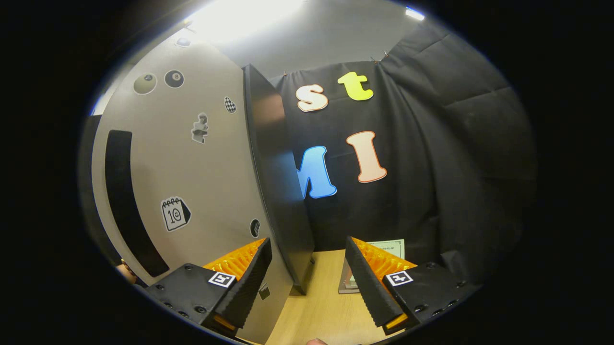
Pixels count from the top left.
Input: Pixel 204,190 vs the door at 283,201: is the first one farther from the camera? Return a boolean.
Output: false
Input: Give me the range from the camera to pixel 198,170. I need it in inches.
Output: 7.0 inches
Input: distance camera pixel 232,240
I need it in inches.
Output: 8.4 inches
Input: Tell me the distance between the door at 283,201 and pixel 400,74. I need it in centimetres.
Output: 102.1 centimetres
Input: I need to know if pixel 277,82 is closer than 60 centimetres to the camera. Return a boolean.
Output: false
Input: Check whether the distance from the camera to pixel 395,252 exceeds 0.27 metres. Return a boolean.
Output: true
